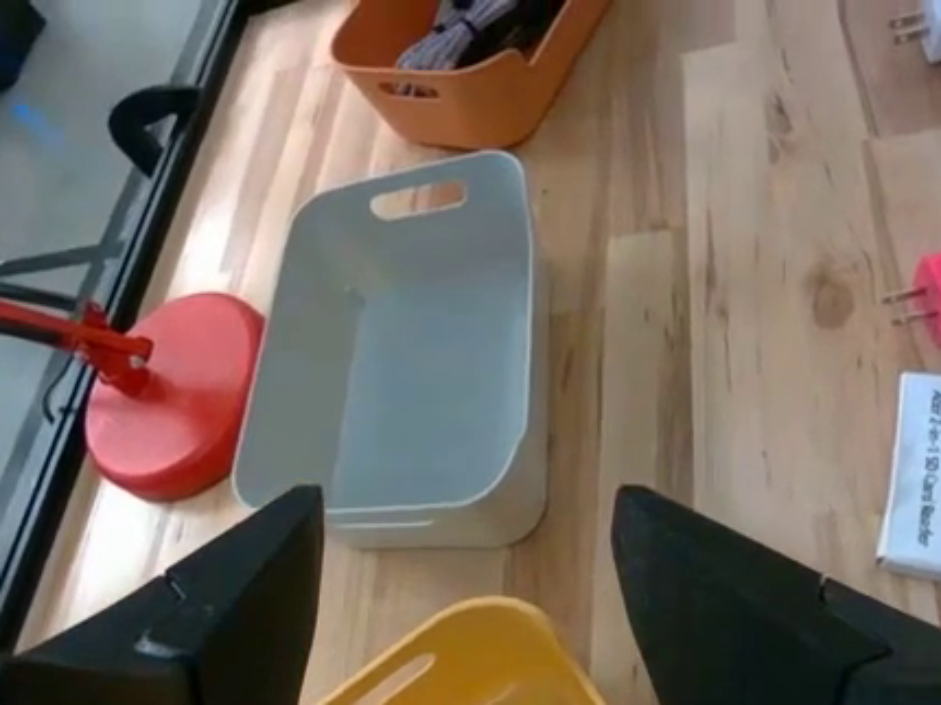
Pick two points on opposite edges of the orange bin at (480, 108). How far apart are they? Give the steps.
Physical size ≈ 14.8 cm
Edges: (346, 74), (567, 74)
Apparent size = 567 - 346 = 221 px
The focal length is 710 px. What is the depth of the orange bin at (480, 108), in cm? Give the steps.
Depth = focal length · physical size / apparent size = 710 · 14.8 / 221 = 47.5 cm
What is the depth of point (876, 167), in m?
0.374
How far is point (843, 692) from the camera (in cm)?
5.7
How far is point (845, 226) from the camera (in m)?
0.365
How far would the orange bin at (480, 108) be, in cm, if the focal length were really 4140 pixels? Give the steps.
Depth = focal length · physical size / apparent size = 4140 · 14.8 / 221 = 277.2 cm
